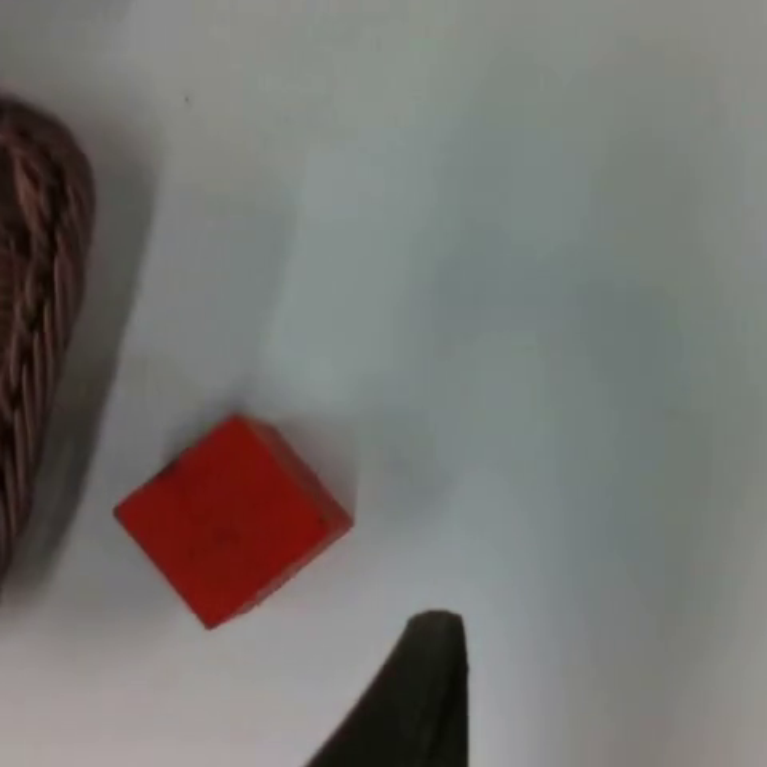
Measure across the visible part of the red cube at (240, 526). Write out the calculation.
True size ≈ 5.0 cm
Edges: (182, 455), (285, 581)
Size in pixels = √((285 - 182)² + (581 - 455)²) = 163 px
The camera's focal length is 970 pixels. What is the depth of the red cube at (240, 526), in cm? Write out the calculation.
Distance = focal length × true size / size in pixels = 970 × 5.0 / 163 = 29.8 cm
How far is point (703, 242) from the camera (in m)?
0.359
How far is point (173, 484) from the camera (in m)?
0.297
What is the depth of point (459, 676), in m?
0.104
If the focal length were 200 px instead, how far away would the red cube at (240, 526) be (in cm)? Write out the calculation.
Distance = focal length × true size / size in pixels = 200 × 5.0 / 163 = 6.1 cm
